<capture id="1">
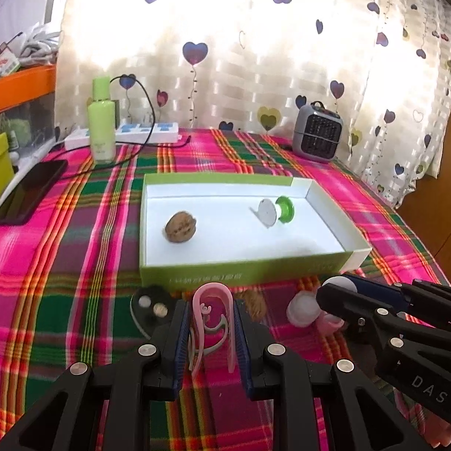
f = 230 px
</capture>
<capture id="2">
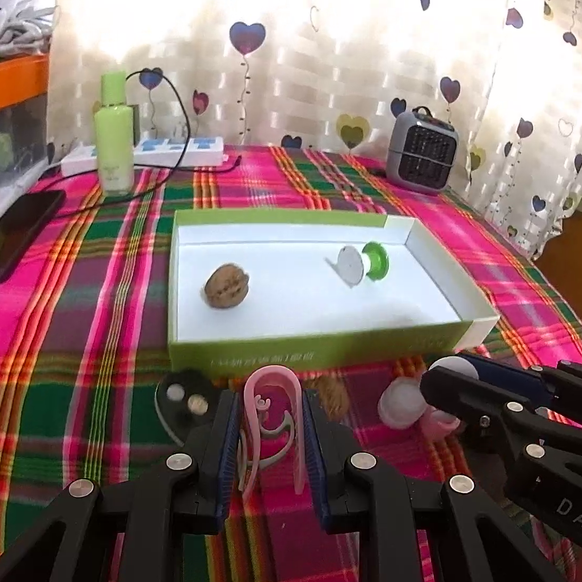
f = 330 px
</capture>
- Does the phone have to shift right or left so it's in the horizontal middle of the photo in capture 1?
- Right.
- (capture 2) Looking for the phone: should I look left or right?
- Left.
